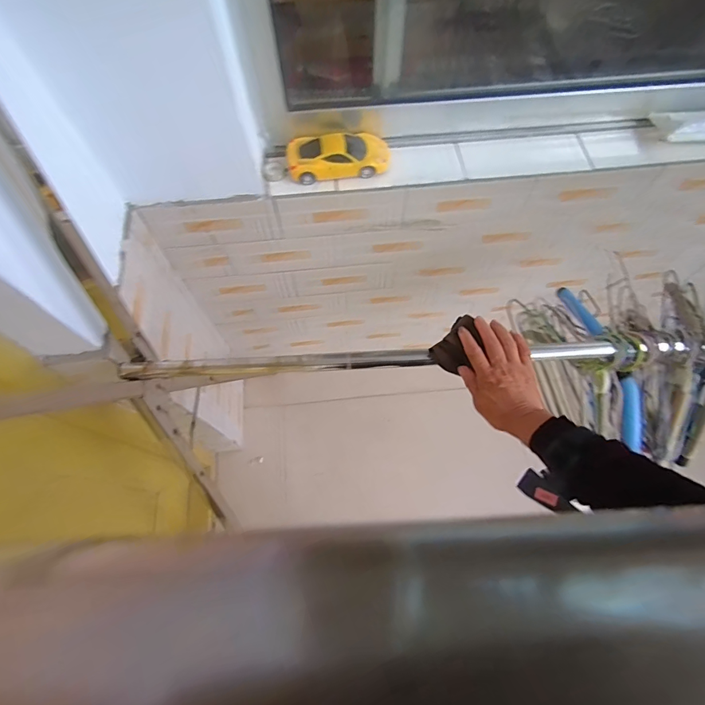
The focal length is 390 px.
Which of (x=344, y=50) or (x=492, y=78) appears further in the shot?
(x=344, y=50)

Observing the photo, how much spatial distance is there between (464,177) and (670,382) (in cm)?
52.5

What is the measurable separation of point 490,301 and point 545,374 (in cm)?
49.9

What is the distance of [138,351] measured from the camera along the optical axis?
1.945ft

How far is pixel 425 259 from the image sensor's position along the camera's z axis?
38.58 inches

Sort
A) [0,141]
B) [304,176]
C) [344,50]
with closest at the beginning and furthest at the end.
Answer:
[0,141] < [304,176] < [344,50]

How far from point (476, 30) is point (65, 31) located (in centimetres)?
108.5

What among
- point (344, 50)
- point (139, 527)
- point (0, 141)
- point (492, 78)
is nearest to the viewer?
point (0, 141)

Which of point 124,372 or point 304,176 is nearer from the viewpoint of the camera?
point 124,372

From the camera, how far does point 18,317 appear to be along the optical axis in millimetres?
533

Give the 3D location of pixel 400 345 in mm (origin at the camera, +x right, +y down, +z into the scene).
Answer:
(164, -24, 1328)

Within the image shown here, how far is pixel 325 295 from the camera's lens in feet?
3.545

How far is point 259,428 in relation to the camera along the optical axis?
139.2cm

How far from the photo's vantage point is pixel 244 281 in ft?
3.247

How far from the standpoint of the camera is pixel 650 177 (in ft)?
2.682

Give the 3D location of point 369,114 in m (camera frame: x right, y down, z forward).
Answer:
(0.034, -0.467, 0.769)

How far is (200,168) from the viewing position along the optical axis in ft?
2.498

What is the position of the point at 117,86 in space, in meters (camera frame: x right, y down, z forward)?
(-0.368, -0.417, 0.614)

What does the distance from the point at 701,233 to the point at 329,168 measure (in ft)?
3.317

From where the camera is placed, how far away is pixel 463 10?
110.3cm

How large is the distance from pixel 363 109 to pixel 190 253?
0.466 m

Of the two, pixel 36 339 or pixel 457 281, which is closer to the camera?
pixel 36 339

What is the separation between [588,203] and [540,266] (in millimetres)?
220
